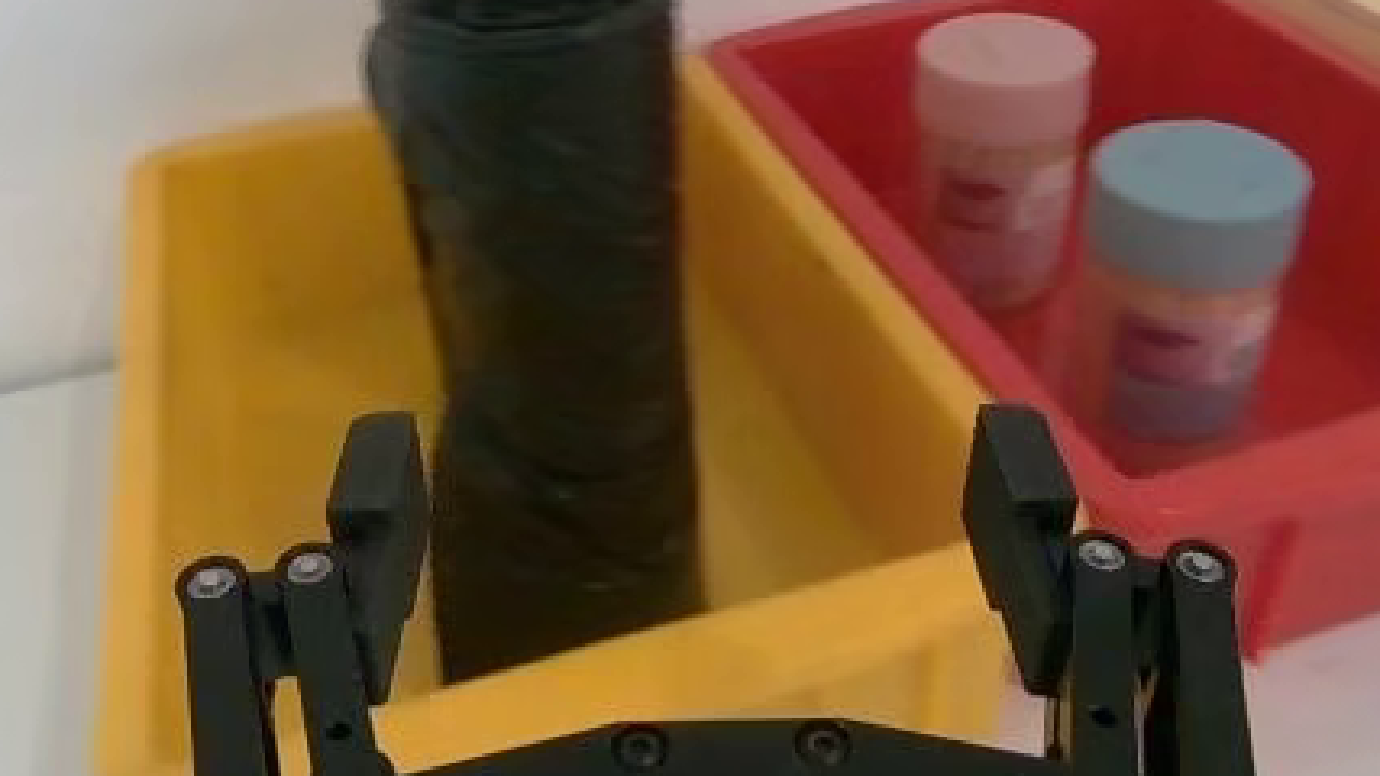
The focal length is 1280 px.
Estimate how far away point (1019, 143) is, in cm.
36.5
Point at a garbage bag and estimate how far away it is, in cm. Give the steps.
Location: (551, 308)
Endpoints: (435, 316), (681, 305)
Size in the image = √((681 − 435)² + (316 − 305)²) = 246 px
Real size ≈ 4.7 cm
Distance = focal length × real size / size in the image = 1280 × 4.7 / 246 = 24.5 cm
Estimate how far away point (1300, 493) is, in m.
0.251
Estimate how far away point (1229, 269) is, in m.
0.296
